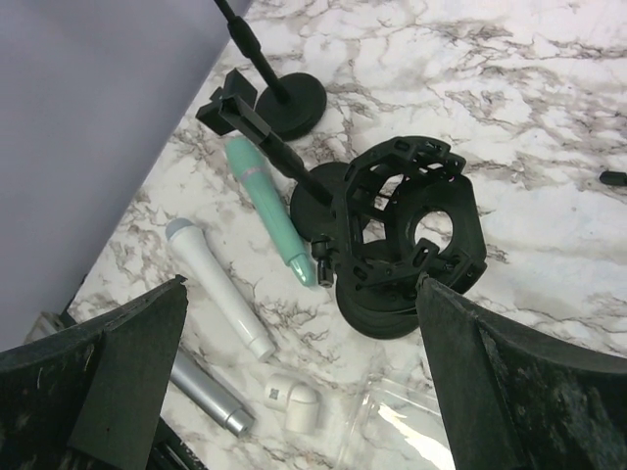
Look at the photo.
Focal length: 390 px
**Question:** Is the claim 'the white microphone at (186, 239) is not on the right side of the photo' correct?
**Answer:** yes

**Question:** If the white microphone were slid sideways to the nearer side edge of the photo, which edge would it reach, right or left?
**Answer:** left

